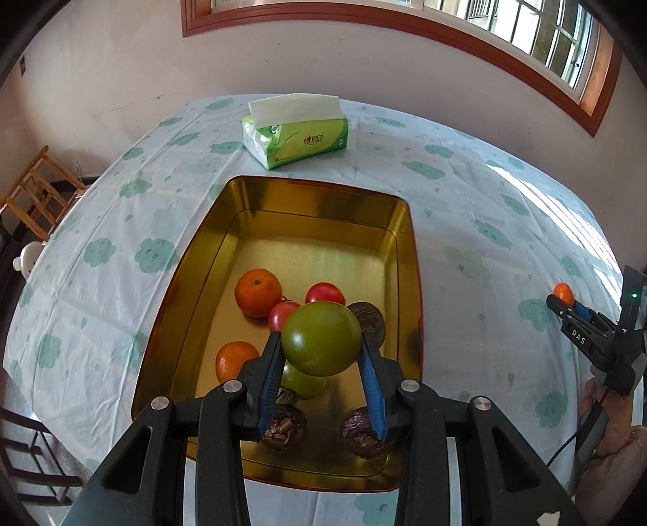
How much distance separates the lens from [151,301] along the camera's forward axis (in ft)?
0.647

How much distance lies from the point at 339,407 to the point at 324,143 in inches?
12.54

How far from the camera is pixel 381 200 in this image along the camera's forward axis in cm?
22.4

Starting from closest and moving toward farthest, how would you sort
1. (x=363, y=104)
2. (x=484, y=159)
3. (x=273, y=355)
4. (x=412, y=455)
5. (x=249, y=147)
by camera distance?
1. (x=412, y=455)
2. (x=273, y=355)
3. (x=249, y=147)
4. (x=484, y=159)
5. (x=363, y=104)

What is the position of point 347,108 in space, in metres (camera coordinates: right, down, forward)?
(0.055, -0.360, 0.451)

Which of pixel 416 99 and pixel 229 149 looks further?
pixel 416 99

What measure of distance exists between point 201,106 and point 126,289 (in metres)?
0.513

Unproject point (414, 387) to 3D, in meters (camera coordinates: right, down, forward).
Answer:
(0.031, 0.038, 0.074)

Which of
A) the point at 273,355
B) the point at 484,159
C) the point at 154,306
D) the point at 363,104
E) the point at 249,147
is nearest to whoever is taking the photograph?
the point at 273,355

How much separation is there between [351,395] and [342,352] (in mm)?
93

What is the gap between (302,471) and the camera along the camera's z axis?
13.7 cm

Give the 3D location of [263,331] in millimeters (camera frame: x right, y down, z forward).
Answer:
(-47, 46, 194)

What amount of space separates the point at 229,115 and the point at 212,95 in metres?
0.474

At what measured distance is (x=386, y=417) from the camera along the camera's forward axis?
0.066 m

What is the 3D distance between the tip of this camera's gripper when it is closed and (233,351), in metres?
0.065

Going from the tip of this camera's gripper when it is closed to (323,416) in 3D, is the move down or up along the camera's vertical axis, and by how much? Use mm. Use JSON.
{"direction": "down", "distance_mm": 69}

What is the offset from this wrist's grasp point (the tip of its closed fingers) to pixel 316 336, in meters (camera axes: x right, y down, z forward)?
(-0.002, -0.010, -0.032)

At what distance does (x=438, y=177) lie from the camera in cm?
33.3

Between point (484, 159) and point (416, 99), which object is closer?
point (484, 159)

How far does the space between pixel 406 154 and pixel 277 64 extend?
1.945ft

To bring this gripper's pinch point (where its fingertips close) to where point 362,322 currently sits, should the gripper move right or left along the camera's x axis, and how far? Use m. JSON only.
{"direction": "right", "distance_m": 0.029}

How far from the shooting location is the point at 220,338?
0.614ft

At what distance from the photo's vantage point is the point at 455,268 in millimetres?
242

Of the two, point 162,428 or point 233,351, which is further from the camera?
point 233,351

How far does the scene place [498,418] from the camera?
0.053 meters

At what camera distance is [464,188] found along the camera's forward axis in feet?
1.066

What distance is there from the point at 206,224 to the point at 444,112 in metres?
0.795
